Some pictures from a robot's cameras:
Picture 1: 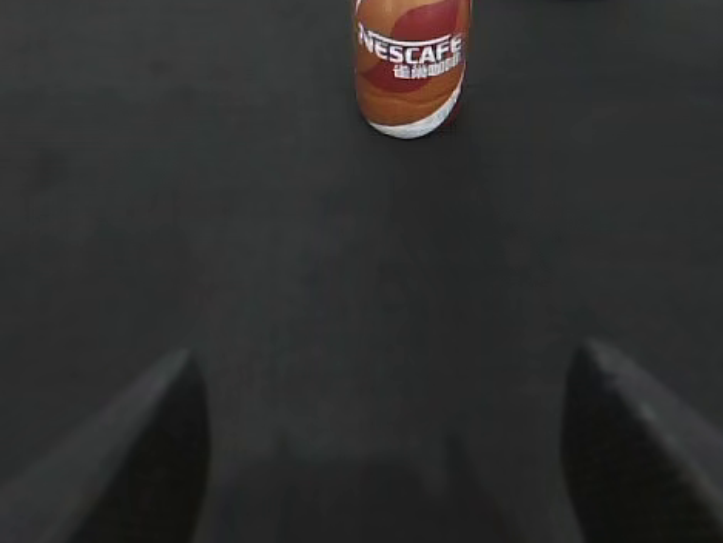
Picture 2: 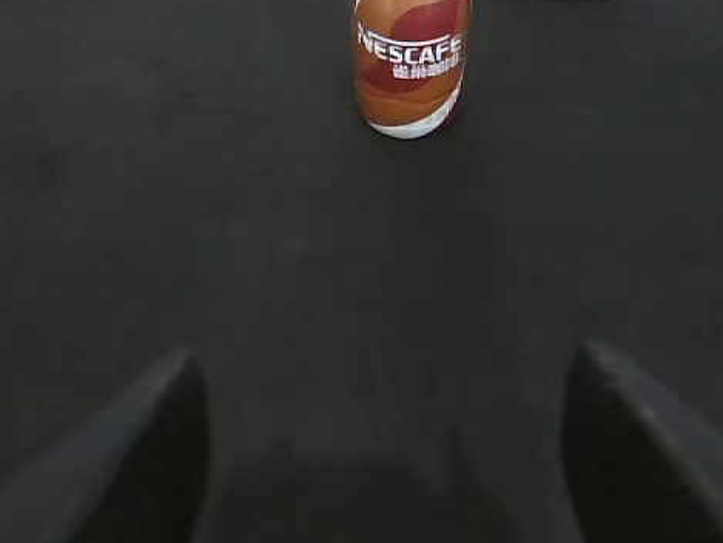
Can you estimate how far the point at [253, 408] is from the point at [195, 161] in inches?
5.2 in.
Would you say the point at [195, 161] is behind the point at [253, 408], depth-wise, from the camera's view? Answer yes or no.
Yes.
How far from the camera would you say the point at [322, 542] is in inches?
10.2 in.
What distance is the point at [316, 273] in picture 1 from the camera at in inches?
12.7 in.
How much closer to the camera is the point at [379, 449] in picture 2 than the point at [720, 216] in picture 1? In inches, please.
2.1 in.
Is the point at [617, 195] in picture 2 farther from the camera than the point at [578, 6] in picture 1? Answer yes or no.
No.
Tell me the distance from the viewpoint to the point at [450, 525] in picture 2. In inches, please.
10.3 in.
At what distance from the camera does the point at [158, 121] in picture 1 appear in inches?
14.9 in.
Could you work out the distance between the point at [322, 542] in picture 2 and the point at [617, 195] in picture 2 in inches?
7.8 in.
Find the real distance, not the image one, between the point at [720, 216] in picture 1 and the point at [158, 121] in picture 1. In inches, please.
10.6 in.
